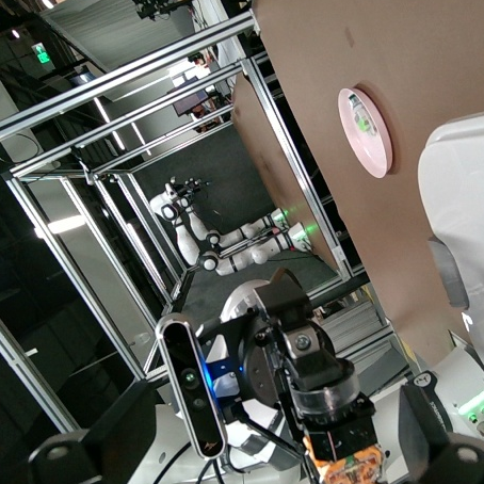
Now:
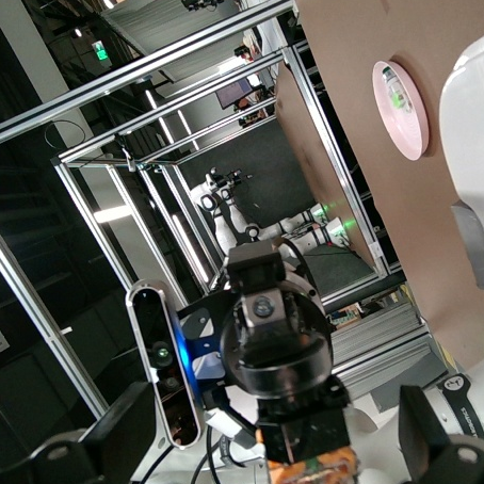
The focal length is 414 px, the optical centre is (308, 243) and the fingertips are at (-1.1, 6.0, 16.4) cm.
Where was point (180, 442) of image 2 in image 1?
[207, 454]
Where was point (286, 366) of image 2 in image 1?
[330, 388]
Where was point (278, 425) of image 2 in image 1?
[325, 433]
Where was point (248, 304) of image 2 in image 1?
[291, 340]
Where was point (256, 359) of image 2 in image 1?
[307, 385]
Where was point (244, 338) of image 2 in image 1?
[284, 366]
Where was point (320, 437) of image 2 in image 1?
[356, 439]
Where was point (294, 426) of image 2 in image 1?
[337, 432]
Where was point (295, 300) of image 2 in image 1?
[321, 332]
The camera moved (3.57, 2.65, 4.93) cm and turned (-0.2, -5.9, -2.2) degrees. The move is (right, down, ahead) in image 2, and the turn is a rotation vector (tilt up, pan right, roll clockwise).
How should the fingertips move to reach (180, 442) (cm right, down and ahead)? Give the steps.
In image 1: (207, 454)
Lens distortion: small
Corrected for the turn = (207, 454) rotated by (0.2, 5.9, 2.2) degrees = (244, 445)
Shift in x = 244 − 180 = 64 px
Pixels from centre = 244 − 308 = -64 px
Depth = (focal length × move right − pixels from centre × move ahead) / shift = (414 × 3.57 − (-64) × 4.93) / 64 = (1477.98 − (-315.52)) / 64 = 1793.5 / 64 = 28.0 cm
Right of the camera ≈ -8.8 cm
Down from the camera ≈ 13.7 cm
From the fingertips = (right, down, depth) − fingertips = (-8.8, 13.7, 28.0) − (-1.1, 6.0, 16.4) = (-7.7, 7.7, 11.6) cm
Between the fingers? no
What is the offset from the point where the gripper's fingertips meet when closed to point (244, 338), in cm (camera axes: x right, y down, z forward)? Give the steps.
In image 1: (284, 366)
Lens distortion: small
Corrected for the turn = (284, 366) rotated by (0.2, 5.9, 2.2) degrees = (322, 364)
Shift in x = 322 − 244 = 78 px
Pixels from centre = 322 − 308 = 14 px
Depth = (focal length × move right − pixels from centre × move ahead) / shift = (414 × 3.57 − 14 × 4.93) / 78 = (1477.98 − 69.02) / 78 = 1408.96 / 78 = 18.1 cm
Right of the camera = (x − centre x) × depth / focal length = (244 − 308) × 18.1 / 414 = -2.8 cm
Down from the camera = (y − centre y) × depth / focal length = (338 − 243) × 18.1 / 414 = 4.2 cm
From the fingertips = (right, down, depth) − fingertips = (-2.8, 4.2, 18.1) − (-1.1, 6.0, 16.4) = (-1.7, -1.8, 1.7) cm
Between the fingers? no
